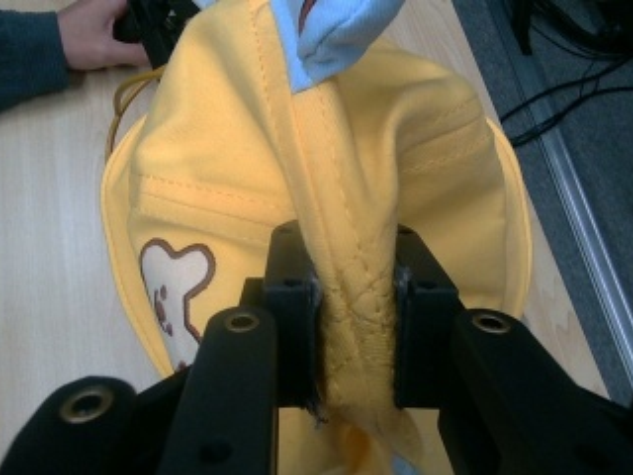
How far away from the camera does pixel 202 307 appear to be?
0.406ft

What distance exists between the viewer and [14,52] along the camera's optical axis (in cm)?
40.5

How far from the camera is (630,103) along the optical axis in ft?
4.749

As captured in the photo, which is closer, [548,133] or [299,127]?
[299,127]

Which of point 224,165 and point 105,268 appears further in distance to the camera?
point 105,268

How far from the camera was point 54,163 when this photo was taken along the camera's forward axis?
432 mm

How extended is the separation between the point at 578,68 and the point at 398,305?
1.709 m

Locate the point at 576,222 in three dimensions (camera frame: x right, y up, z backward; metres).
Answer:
(0.751, 0.043, -1.271)

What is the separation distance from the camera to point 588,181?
1.325 metres

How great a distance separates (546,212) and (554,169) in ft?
0.480

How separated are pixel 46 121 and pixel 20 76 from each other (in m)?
0.048

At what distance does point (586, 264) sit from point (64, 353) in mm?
1312

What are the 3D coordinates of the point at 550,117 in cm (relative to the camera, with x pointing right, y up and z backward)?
(72.8, 37.3, -136.4)

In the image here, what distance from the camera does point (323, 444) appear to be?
0.094 metres

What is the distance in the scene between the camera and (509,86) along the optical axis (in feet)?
4.521

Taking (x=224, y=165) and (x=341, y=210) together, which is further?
(x=224, y=165)

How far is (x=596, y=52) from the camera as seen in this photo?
4.877 feet

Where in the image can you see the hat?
[315,187]
